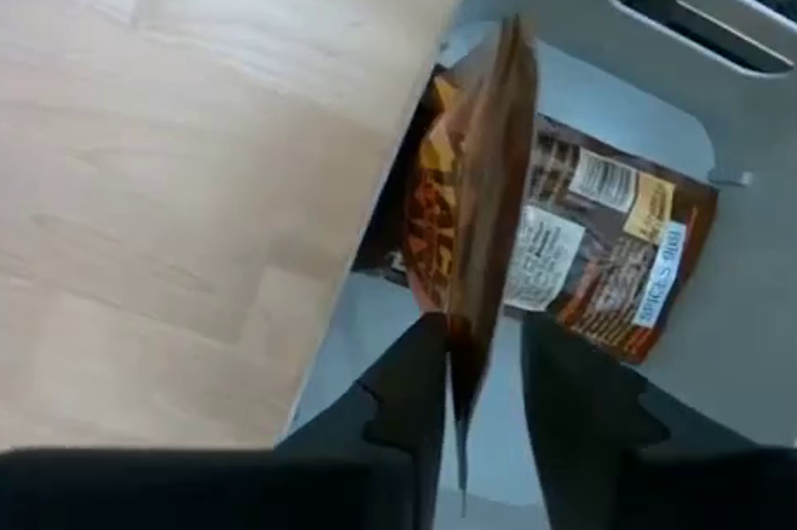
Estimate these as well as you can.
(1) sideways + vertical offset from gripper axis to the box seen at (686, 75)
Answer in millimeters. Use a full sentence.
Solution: To line the gripper up with the box seen at (686, 75) in its own frame, it should move 75mm to the right and 41mm up.
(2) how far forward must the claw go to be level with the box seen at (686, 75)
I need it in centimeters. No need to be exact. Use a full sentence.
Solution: Measured along the approach axis, the fingertips are short of the box seen at (686, 75) by 10cm.
